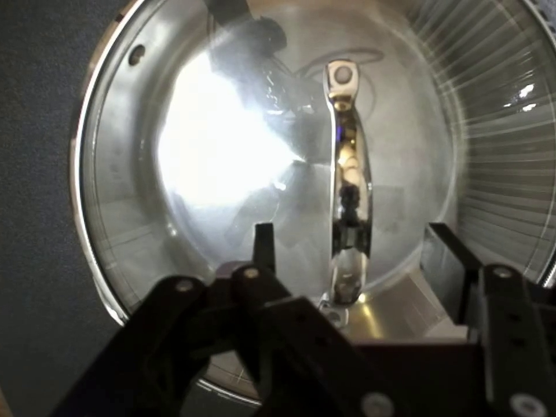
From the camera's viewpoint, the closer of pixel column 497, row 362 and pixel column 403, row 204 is pixel column 497, row 362.
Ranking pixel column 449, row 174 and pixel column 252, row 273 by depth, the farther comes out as pixel column 449, row 174.
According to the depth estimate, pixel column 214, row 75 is 305 mm from the camera.
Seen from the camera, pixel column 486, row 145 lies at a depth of 281 mm.
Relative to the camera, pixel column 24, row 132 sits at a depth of 326 mm.
